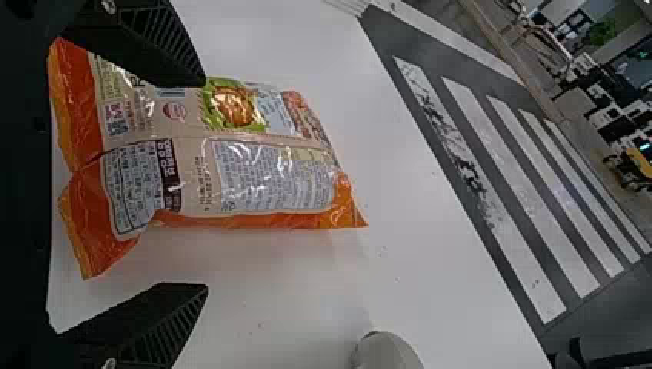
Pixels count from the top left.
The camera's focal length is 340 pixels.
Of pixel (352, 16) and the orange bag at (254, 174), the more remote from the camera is pixel (352, 16).
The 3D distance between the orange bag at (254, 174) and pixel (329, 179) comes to 76 millimeters.
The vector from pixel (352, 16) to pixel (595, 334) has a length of 2691 millimeters.
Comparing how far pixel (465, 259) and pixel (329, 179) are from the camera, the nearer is pixel (329, 179).
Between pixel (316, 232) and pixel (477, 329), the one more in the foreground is pixel (316, 232).
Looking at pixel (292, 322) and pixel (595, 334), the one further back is pixel (595, 334).
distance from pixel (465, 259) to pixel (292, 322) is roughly 281 millimeters
